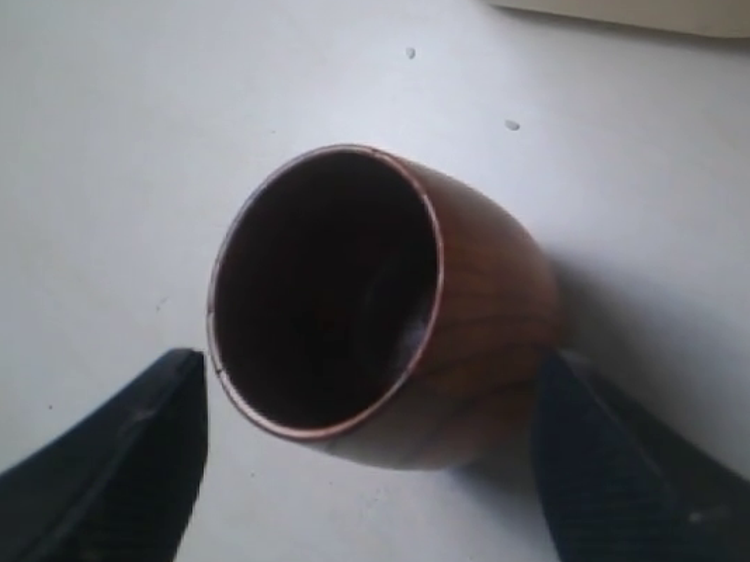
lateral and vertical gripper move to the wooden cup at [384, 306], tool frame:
0.004m right and 0.031m down
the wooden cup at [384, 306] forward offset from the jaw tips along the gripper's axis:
0.090m
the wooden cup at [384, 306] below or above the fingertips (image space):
above
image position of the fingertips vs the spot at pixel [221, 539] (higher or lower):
higher
